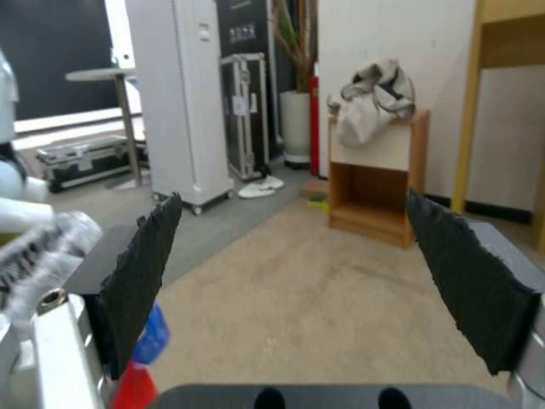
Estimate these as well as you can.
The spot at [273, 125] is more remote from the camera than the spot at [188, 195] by 0.85 meters.
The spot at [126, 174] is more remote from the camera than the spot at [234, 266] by 1.58 meters.
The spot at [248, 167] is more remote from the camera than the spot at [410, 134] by 1.08 meters.
